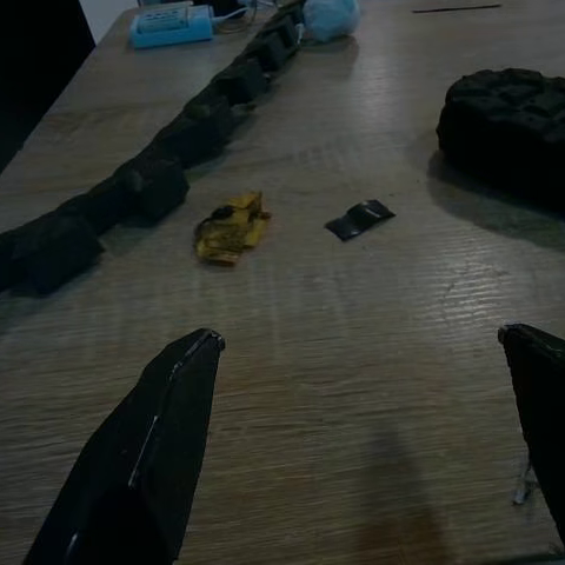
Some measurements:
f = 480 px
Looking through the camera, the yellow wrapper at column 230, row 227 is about 9.8 in away.
